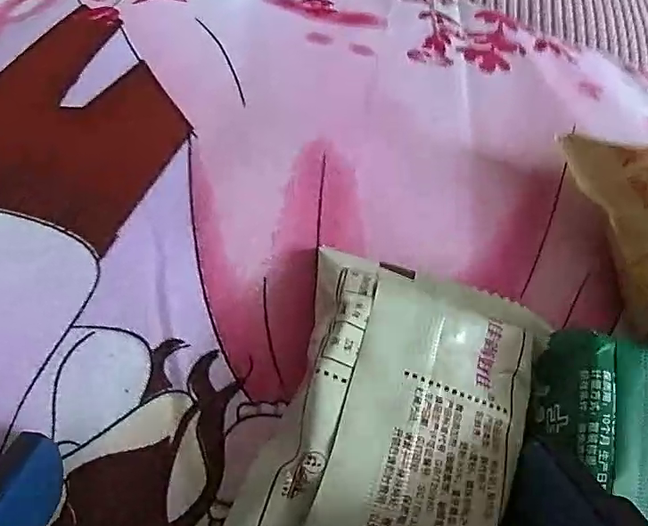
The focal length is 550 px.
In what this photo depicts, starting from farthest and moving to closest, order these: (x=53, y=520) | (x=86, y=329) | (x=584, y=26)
(x=584, y=26) > (x=86, y=329) > (x=53, y=520)

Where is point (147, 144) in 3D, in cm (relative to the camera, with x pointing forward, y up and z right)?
(15.1, 3.5, -5.1)

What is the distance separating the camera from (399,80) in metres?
0.192

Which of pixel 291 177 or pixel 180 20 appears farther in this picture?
pixel 180 20

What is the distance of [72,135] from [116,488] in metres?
0.102

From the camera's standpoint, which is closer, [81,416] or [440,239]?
[81,416]

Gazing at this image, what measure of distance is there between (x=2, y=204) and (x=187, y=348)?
0.068 meters

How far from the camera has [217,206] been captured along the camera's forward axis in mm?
143

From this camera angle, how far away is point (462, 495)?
101 mm

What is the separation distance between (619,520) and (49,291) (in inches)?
5.12

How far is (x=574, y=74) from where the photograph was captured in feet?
0.710

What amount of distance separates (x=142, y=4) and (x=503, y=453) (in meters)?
0.208

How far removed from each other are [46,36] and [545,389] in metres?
0.204

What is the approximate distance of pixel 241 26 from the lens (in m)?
0.199

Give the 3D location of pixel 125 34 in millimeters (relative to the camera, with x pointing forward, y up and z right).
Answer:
(184, 87, -73)

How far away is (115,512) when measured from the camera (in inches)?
3.97

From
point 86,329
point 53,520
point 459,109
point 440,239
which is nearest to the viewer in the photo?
point 53,520

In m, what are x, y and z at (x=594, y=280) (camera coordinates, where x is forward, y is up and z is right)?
(0.156, -0.005, 0.084)

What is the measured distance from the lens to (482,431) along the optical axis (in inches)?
4.24

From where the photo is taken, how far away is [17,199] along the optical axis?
0.431 feet

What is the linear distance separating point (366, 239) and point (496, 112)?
0.085m

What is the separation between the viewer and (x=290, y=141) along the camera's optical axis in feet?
0.533
